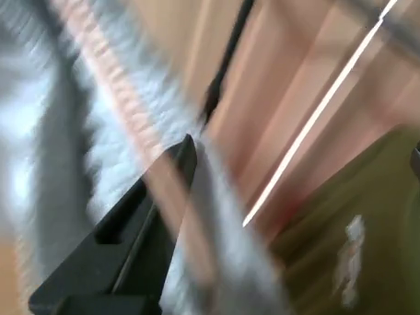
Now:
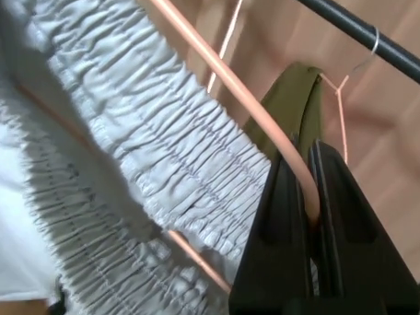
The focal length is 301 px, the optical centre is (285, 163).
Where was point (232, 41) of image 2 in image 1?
[336, 97]
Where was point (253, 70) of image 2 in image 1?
[352, 126]
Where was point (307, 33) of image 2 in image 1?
out of view
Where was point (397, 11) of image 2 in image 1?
out of view
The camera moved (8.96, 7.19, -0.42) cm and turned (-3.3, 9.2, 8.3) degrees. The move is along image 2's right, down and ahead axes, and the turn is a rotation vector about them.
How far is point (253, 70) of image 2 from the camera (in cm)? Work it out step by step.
Same point in image 1: (352, 126)
Lens distortion: small
With the camera's turn undone = (352, 126) rotated by (3.3, -9.2, -8.3) degrees = (296, 103)
Disparity in x = 296 - 253 = 43 px
Pixels from centre = 296 - 285 = 11 px
Depth = (focal length · move right - pixels from centre · move ahead) / disparity = (301 · 8.96 - 11 · (-0.42)) / 43 = (2696.96 - (-4.62)) / 43 = 2701.58 / 43 = 62.8 cm
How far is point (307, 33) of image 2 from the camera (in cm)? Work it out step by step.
Same point in image 1: out of view, so can't triangulate
Depth by eye ≈ 53.5 cm
